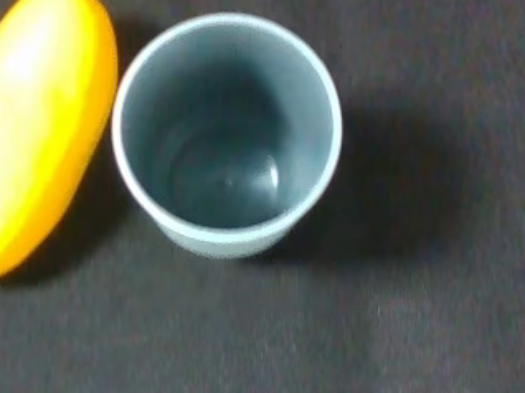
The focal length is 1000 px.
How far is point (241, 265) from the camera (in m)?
0.421
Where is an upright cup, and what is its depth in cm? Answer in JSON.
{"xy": [227, 132], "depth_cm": 42.2}
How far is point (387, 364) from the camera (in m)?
0.415
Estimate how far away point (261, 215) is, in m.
0.420
